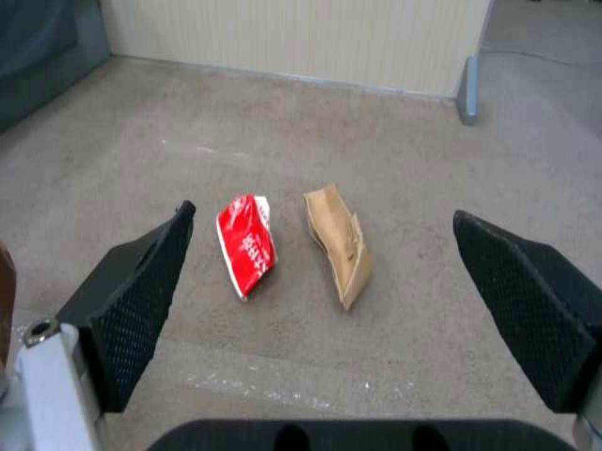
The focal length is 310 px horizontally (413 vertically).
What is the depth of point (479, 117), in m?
0.960
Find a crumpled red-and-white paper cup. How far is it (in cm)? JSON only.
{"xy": [246, 244], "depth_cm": 51.5}
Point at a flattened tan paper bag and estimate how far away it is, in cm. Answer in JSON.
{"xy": [342, 247], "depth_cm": 52.2}
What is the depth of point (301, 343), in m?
0.450
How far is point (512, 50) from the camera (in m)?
1.429
